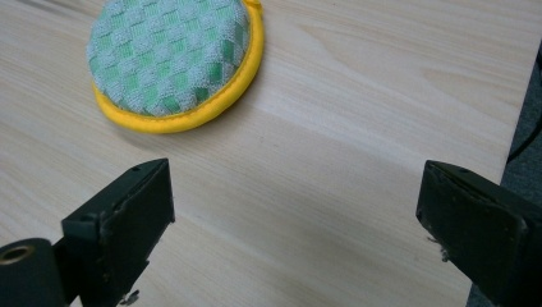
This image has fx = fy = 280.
How far into the scene is the spot at (67, 168), counting from the camera?
Answer:
18.7 cm.
Would the spot at (55, 26) be farther from the viewpoint than the spot at (321, 37)? Return a boolean.
Answer:
True
Distance between the spot at (33, 211) and the spot at (321, 37) please
Answer:
22.5 cm.
need distance the spot at (55, 26) to the spot at (232, 90)
Answer:
17.7 cm.
Let me know the depth of the spot at (33, 211).
Answer:
18.1 cm.
